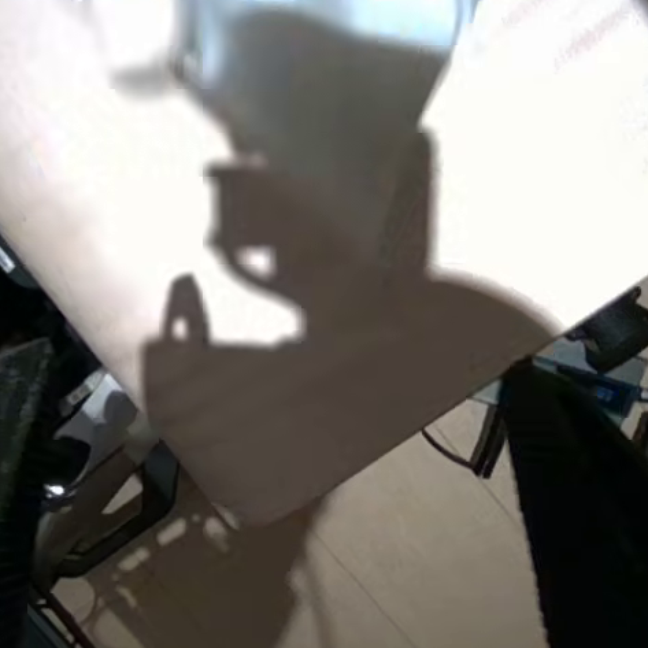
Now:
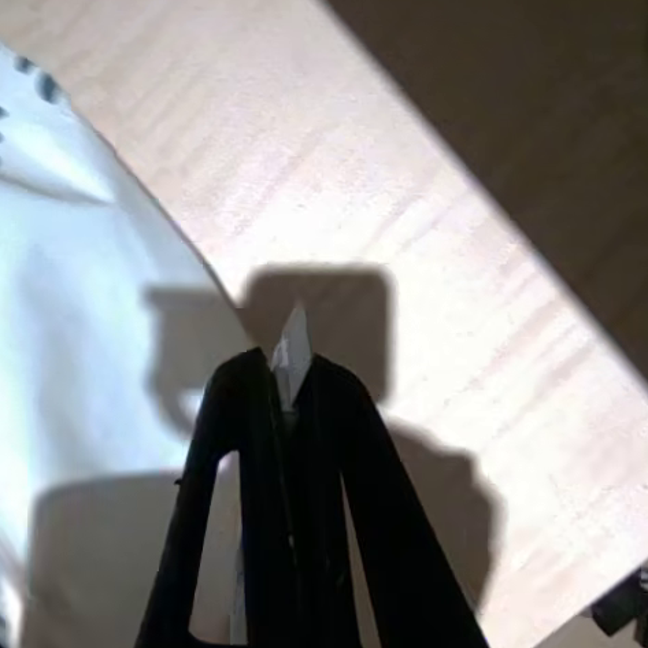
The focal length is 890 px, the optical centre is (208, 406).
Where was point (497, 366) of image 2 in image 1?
[510, 30]
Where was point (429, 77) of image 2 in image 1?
out of view
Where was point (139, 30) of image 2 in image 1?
out of view
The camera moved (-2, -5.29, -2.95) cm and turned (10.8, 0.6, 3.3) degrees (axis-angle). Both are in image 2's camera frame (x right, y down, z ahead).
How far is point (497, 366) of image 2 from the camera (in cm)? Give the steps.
Same point in image 1: (510, 30)
Lens distortion: small
Without the rotation = (510, 30) rotated by (-10.8, -0.6, -3.3) degrees = (466, 201)
Parallax in y = 201 - 366 = -165 px
Pixels from centre = 201 - 406 = -205 px
Depth = (focal length · move down - pixels from centre · move ahead) / parallax = (890 · (-5.29) - (-205) · (-2.95)) / (-165) = (-4708.1 - 604.75) / (-165) = -5312.85 / (-165) = 32.2 cm
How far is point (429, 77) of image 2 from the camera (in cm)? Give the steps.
Same point in image 1: out of view, so can't triangulate
Depth by eye ≈ 31.2 cm
